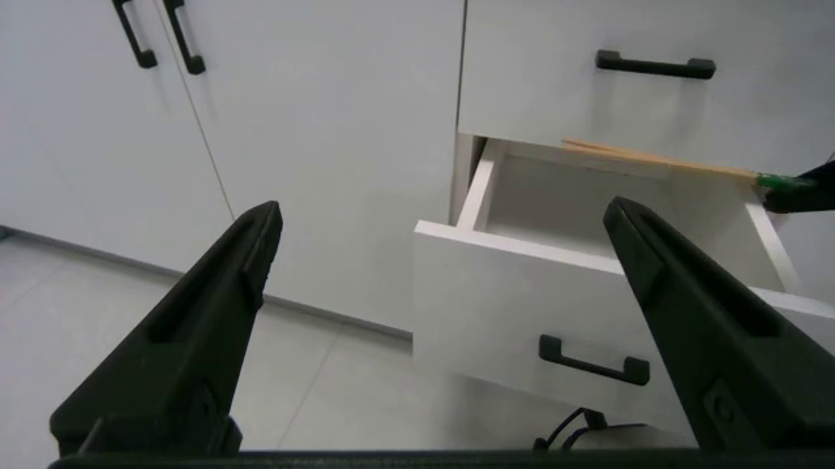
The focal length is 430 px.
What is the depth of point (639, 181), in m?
0.72
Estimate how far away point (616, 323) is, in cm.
38.5
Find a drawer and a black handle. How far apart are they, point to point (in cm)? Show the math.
Drawer: pixel (519, 279), depth ≈ 38.7 cm
Black handle: pixel (699, 67), depth ≈ 39.1 cm
Difference across the image ≈ 26.0 cm
Depth difference = 39.1 - 38.7 = 0.4 cm
Total distance = √(difference across the image² + depth difference²) = √(26.0² + 0.4²) = 26.0 cm
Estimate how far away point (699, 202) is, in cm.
59.2
